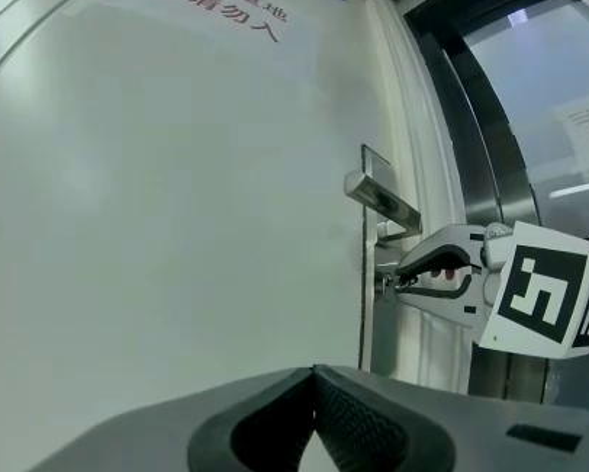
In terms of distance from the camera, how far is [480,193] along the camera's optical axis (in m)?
0.484

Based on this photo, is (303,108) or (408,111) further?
(408,111)

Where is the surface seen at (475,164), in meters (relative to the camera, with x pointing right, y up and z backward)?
(0.514, 0.220, -0.511)

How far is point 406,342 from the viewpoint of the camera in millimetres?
254

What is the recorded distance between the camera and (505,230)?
0.132 meters

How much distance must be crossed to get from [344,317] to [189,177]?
199mm

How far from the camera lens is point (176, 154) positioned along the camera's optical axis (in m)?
0.162

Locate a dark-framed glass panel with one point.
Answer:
[567, 79]

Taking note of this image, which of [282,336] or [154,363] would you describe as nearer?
[154,363]

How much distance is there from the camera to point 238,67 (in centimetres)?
21.3

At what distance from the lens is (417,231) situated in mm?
230

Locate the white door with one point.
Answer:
[103, 212]

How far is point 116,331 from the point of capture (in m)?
0.115

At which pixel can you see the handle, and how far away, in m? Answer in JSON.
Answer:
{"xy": [385, 199], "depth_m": 0.186}

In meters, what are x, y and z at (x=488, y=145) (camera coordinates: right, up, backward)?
(0.612, 0.309, -0.541)

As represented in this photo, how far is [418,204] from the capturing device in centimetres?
30.8

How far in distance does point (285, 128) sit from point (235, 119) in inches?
2.18

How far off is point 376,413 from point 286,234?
16.1cm

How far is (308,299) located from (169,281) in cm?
12.1

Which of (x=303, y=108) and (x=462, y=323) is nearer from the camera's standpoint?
(x=462, y=323)
